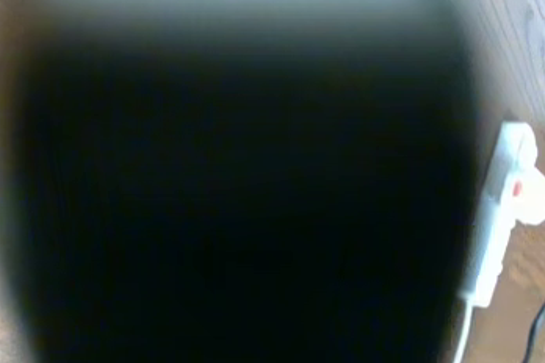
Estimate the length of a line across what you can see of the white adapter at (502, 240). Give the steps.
Actual span ≈ 19.7 cm
Endpoints: (482, 306), (535, 137)
Span in pixels = √((535 − 482)² + (306 − 137)²) = 177 px
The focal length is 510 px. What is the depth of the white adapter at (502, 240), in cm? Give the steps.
Distance from the camera = focal length × actual span ÷ span in pixels = 510 × 19.7 ÷ 177 = 56.8 cm
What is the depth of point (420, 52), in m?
0.433
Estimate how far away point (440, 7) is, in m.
0.454
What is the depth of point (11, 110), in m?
0.216
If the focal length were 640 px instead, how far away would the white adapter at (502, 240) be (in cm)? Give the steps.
Distance from the camera = focal length × actual span ÷ span in pixels = 640 × 19.7 ÷ 177 = 71.2 cm
